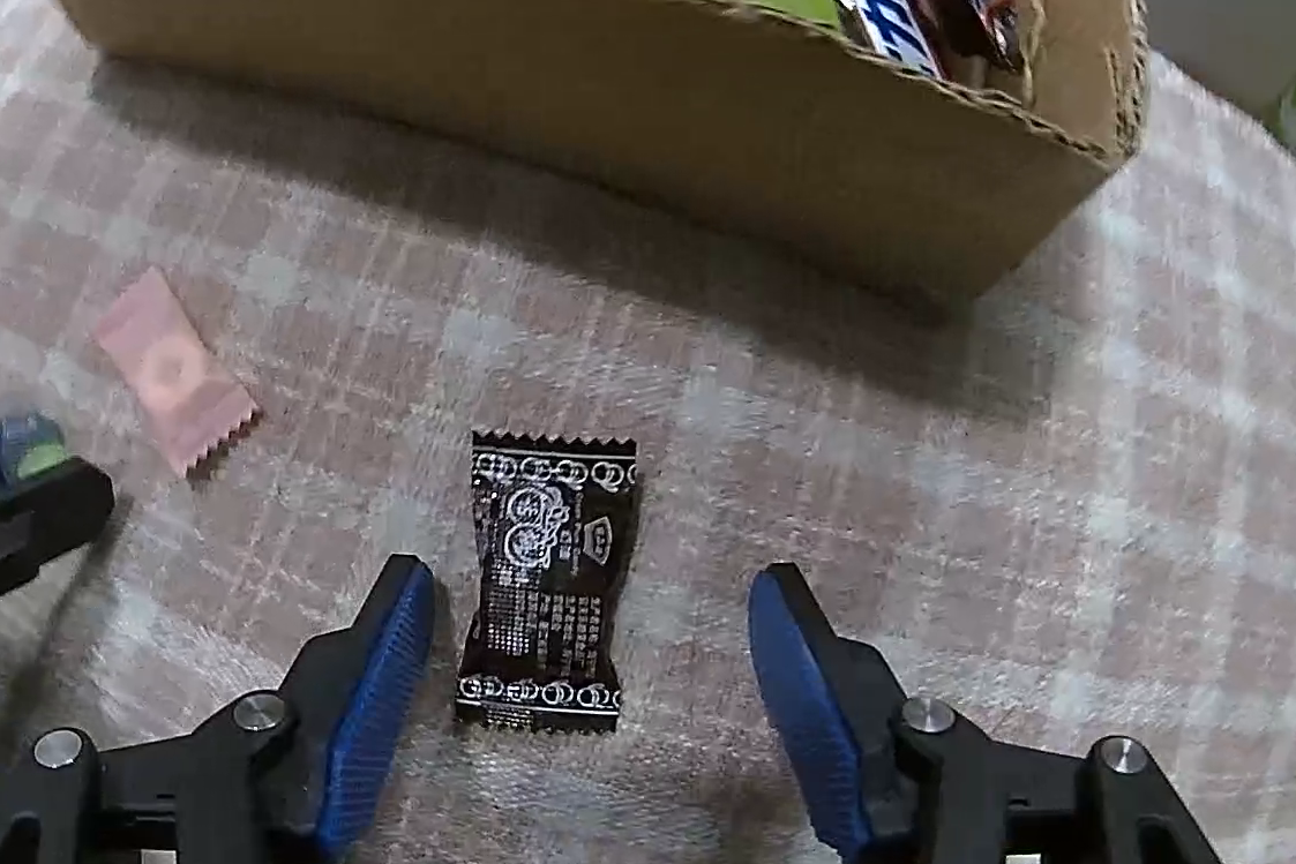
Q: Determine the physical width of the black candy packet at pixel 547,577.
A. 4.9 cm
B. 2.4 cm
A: B
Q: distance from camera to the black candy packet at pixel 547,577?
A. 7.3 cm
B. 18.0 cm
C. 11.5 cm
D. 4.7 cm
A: C
